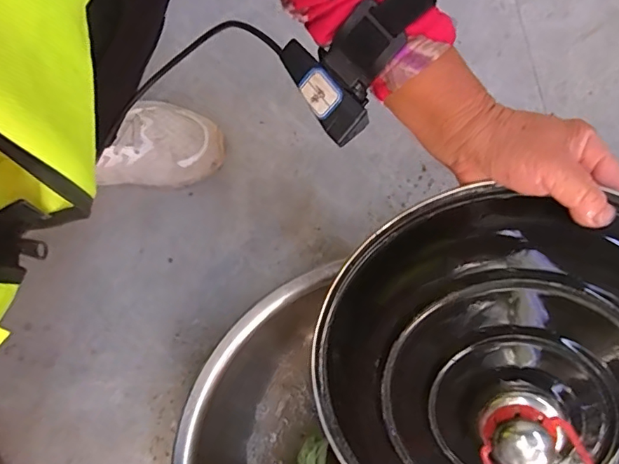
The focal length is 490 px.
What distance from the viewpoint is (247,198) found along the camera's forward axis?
0.585 m

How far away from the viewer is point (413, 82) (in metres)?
0.306

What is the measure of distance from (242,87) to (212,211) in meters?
0.154

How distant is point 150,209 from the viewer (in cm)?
58.9

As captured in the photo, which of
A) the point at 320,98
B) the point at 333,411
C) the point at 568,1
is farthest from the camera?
the point at 568,1

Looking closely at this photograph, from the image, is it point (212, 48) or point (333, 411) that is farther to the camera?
point (212, 48)

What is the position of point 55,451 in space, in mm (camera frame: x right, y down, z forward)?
(-268, 235, 540)

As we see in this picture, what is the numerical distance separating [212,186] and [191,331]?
16.8 cm

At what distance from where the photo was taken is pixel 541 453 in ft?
0.957

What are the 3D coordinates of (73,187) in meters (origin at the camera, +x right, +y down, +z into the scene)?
(-0.093, -0.017, 0.210)

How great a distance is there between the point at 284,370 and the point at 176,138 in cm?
27.6

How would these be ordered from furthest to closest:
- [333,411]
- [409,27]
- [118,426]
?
[118,426], [333,411], [409,27]

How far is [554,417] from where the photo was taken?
0.295m

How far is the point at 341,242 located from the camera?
0.568 m

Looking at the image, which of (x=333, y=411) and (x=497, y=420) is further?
(x=333, y=411)

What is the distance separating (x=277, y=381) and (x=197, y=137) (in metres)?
0.279

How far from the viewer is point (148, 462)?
1.737ft

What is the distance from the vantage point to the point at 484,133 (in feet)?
0.982

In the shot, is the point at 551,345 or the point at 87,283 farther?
the point at 87,283

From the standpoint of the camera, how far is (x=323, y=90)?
327 millimetres

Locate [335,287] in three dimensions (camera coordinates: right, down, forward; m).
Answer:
(0.020, 0.042, 0.371)

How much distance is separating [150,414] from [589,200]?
1.580 ft

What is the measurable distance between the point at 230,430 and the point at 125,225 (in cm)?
26.0
